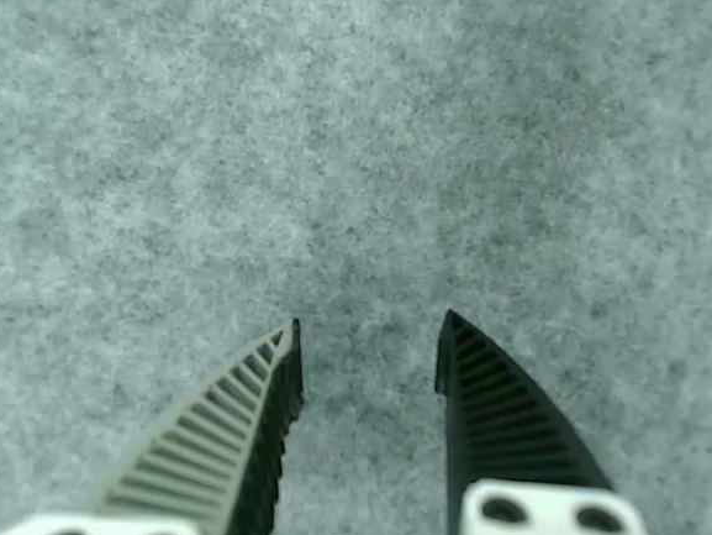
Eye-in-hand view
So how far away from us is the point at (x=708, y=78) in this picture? 15.4 centimeters
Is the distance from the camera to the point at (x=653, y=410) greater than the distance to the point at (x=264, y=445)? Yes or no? Yes
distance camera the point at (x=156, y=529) 7.0 centimeters
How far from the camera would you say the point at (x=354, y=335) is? 13.9 centimeters
